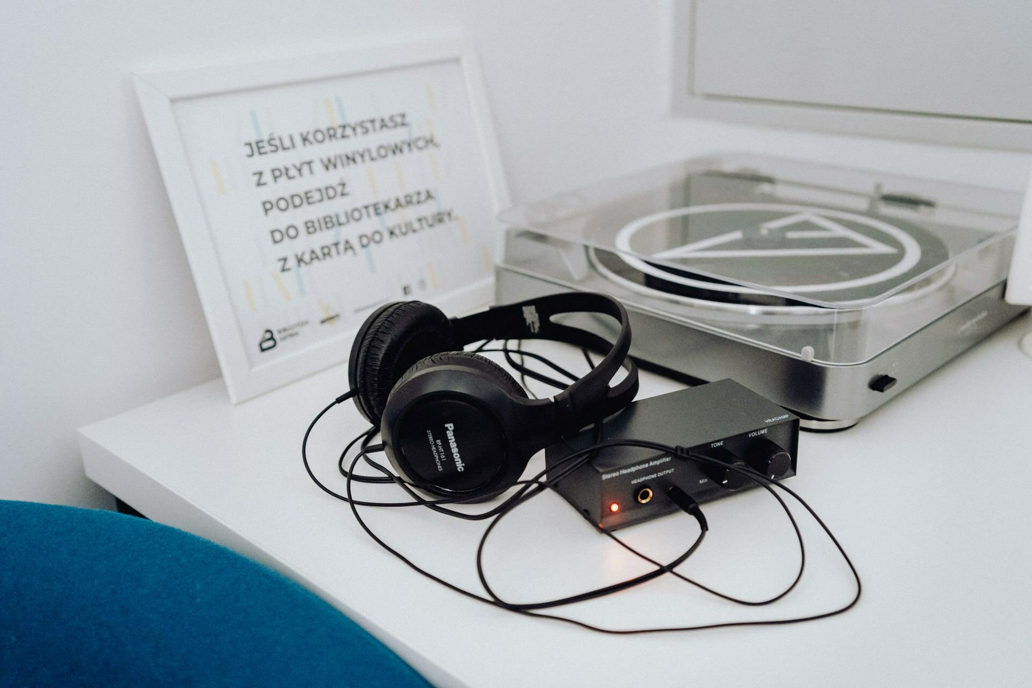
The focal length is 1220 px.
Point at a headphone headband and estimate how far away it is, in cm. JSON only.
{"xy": [542, 327], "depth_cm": 96.4}
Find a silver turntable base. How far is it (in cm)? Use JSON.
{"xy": [789, 372], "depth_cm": 89.0}
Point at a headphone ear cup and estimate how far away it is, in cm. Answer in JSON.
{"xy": [471, 363], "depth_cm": 78.2}
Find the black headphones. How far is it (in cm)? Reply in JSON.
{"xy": [474, 392], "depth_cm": 76.5}
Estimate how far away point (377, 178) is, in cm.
108.6
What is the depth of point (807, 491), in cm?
83.4
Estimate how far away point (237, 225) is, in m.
0.989
